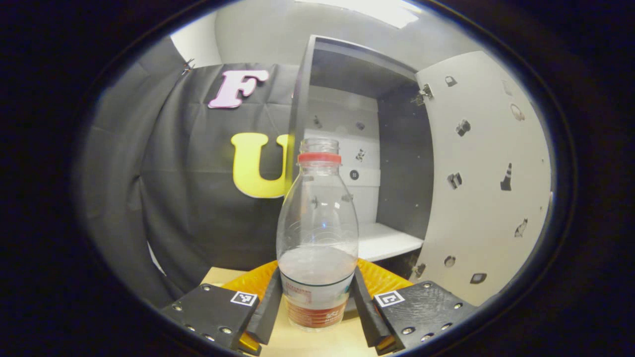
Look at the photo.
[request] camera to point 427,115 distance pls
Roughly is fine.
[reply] 35 cm
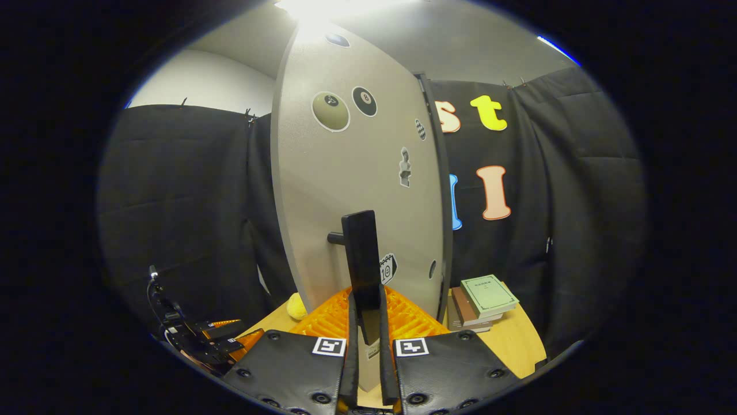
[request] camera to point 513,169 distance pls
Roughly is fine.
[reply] 73 cm
